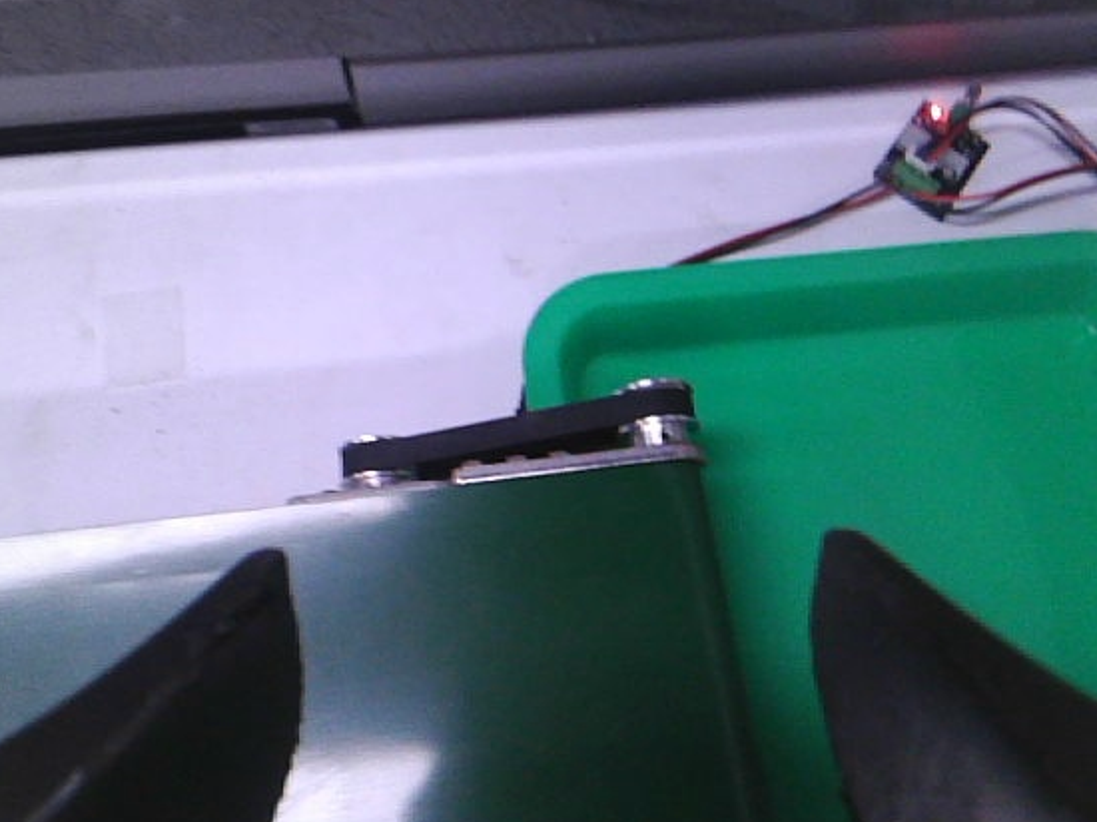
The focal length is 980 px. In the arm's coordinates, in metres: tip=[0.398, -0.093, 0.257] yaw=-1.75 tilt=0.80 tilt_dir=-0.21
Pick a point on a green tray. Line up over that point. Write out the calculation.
Green tray: pixel (974, 402)
Going straight down, the gripper lands at: (558, 733)
Error right in the picture ≈ 0.166 m
Error up in the picture ≈ 0.124 m
Picture right, in the arm's axes = (cos(yaw), sin(yaw)) = (cos(-1.75), sin(-1.75)) = (-0.178, -0.984)
Picture up, in the arm's axes = (-sin(yaw), cos(yaw)) = (0.984, -0.178)
Move = error right × picture right + error up × picture up = 0.166 × (-0.178, -0.984) + 0.124 × (0.984, -0.178) = (0.092, -0.185) m
New position = tip + move = (0.398, -0.093) + (0.092, -0.185) = (0.490, -0.278) m
Length of the move = √(0.092² + (-0.185)²) = 0.207 m
Already lined up (within 0.02 m)? 0.207 ≥ 0.02, so no
